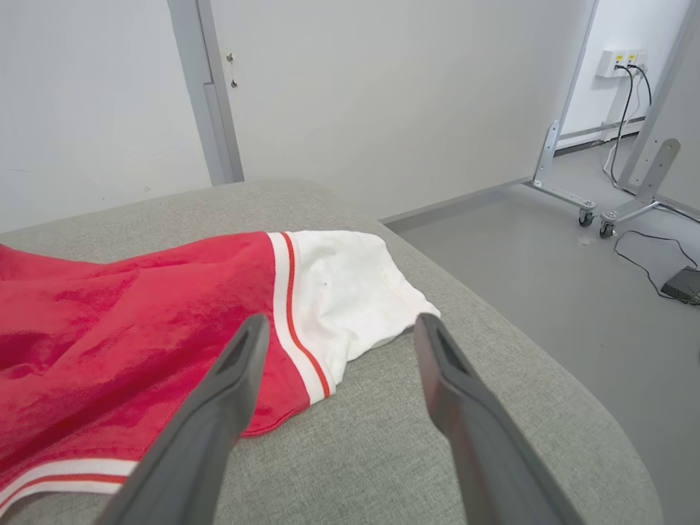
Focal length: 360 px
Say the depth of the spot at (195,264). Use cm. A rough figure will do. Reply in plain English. Along the camera's viewing axis, the spot at (195,264) is 22 centimeters out.
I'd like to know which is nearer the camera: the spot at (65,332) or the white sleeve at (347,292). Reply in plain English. The nearer to the camera, of the spot at (65,332) and the white sleeve at (347,292), is the spot at (65,332).
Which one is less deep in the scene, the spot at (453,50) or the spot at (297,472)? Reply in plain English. Of the spot at (453,50) and the spot at (297,472), the camera is closer to the spot at (297,472).
